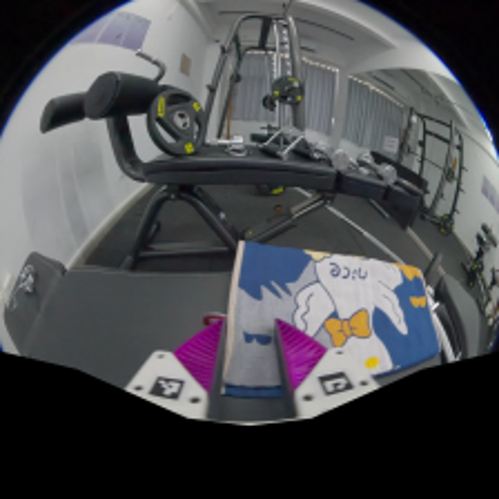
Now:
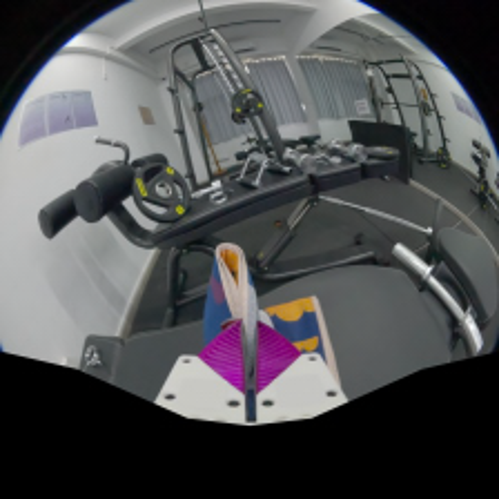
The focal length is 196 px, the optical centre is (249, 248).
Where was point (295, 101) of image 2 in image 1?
[327, 112]
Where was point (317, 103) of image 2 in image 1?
[347, 123]
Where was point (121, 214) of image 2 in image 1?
[123, 135]
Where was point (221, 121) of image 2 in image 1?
[250, 101]
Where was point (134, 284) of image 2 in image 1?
[103, 219]
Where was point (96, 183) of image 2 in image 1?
[121, 77]
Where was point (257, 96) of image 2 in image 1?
[300, 89]
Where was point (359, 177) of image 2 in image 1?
[381, 196]
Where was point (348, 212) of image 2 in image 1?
[342, 230]
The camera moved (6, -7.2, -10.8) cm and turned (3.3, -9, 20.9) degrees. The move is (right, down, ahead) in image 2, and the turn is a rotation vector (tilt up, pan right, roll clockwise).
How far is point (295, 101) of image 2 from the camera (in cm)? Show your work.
In image 1: (327, 112)
Lens distortion: too large to triangulate
Estimated depth ≈ 357.0 cm
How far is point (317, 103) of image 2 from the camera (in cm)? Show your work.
In image 1: (347, 123)
Lens distortion: too large to triangulate
Estimated depth ≈ 358.1 cm
